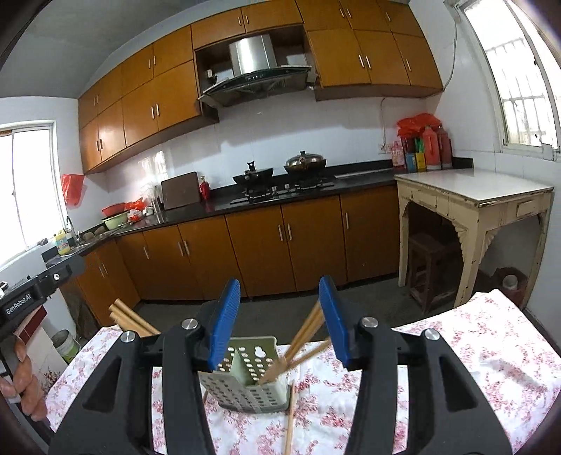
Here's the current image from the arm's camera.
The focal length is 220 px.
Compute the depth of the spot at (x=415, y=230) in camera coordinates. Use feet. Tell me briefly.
The depth of the spot at (x=415, y=230) is 4.3 ft.

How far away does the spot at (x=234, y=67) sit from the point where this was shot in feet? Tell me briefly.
Along the camera's viewing axis, the spot at (x=234, y=67) is 4.4 ft out.

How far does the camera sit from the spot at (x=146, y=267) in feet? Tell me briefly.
The camera sees the spot at (x=146, y=267) at a depth of 5.3 ft.

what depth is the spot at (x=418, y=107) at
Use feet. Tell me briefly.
Relative to the camera, the spot at (x=418, y=107) sits at a depth of 5.1 ft.

